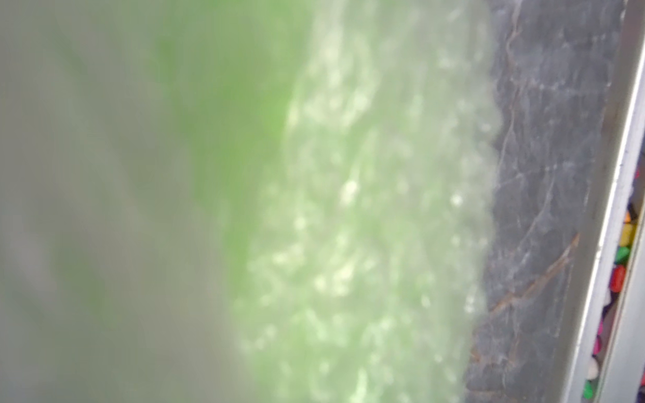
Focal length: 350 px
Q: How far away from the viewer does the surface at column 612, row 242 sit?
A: The picture puts the surface at column 612, row 242 at a depth of 15.8 centimetres.
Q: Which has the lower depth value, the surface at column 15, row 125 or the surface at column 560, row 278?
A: Of the surface at column 15, row 125 and the surface at column 560, row 278, the lower depth value goes to the surface at column 15, row 125.
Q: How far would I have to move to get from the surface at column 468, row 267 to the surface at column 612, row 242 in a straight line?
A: Between the surface at column 468, row 267 and the surface at column 612, row 242, the distance is 6.5 centimetres.
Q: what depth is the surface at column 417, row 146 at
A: The surface at column 417, row 146 has a depth from the camera of 12.4 centimetres.
